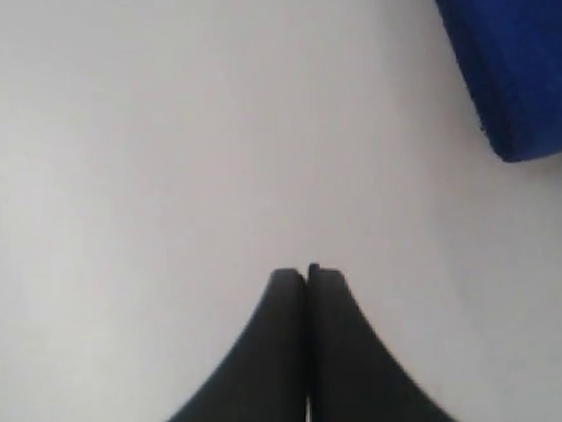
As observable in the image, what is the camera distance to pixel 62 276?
0.248m

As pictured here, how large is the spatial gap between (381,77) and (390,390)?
0.179 meters

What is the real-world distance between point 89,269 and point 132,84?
0.236 feet

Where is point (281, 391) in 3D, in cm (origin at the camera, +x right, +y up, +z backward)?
(0.0, -2.1, -7.9)

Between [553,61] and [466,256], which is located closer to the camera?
[553,61]

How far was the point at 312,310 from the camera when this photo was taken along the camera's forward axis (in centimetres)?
9.9

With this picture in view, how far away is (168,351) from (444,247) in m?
0.113

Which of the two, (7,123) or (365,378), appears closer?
(365,378)

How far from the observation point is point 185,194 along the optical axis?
0.802 feet

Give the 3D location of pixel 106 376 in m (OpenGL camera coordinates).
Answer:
(-0.066, -0.062, -0.252)

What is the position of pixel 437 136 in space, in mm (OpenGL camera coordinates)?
(60, 29, -243)

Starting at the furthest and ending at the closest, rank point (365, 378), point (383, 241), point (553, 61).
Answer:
point (383, 241)
point (553, 61)
point (365, 378)

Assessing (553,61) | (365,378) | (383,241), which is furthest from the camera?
(383,241)

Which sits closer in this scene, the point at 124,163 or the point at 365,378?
the point at 365,378

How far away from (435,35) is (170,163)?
11.3cm

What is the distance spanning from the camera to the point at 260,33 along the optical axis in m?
0.237

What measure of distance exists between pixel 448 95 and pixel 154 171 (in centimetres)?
11.6

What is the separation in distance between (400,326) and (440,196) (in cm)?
5.3

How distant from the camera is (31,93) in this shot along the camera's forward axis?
0.238m

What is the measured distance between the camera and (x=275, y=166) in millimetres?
244

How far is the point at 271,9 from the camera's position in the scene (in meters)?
0.236

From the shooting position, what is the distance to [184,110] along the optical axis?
0.240m

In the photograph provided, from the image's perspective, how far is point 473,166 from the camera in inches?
9.64
